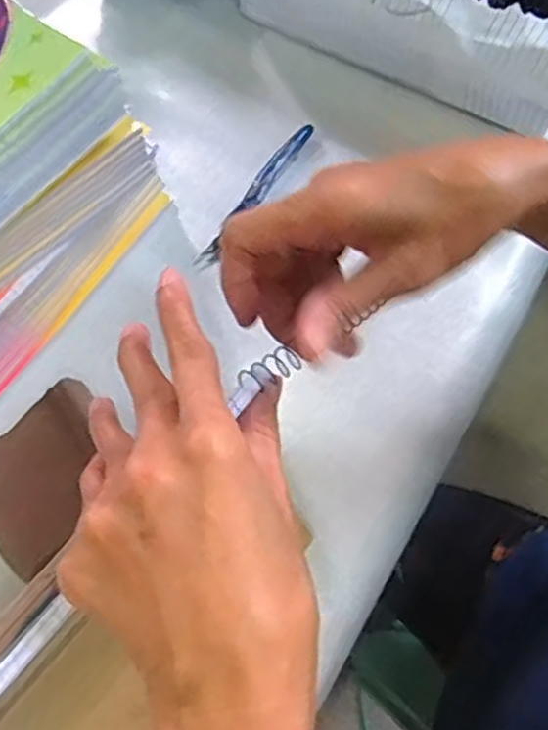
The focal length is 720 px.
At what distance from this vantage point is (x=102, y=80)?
355 millimetres

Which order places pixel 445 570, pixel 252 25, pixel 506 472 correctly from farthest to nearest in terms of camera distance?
pixel 506 472 → pixel 445 570 → pixel 252 25

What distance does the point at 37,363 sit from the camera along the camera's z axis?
470mm

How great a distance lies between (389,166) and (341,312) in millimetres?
58

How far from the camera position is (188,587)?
0.23 metres

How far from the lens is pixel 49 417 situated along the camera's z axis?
43.0cm

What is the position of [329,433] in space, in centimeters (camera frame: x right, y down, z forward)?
(3.3, 3.9, 43.0)

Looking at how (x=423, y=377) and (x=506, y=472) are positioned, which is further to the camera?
(x=506, y=472)

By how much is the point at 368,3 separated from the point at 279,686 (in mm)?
403

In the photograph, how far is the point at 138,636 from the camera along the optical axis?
0.777 feet

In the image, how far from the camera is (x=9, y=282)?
422 millimetres

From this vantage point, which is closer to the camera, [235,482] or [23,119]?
[235,482]

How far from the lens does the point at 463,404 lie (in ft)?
1.46

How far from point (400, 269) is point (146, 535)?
13.2cm

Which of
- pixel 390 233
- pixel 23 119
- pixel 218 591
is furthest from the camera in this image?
pixel 23 119

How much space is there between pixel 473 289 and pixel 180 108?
26.3cm

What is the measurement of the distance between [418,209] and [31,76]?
19.9 cm

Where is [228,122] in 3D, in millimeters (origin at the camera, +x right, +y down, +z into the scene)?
(-34, -185, 533)

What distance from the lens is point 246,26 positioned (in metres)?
0.55

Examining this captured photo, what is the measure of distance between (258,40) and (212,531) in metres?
0.44

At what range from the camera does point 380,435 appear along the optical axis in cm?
43.5

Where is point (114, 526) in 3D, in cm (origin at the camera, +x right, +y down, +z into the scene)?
(-5.0, 5.0, 23.5)

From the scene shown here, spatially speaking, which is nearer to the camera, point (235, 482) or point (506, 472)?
point (235, 482)
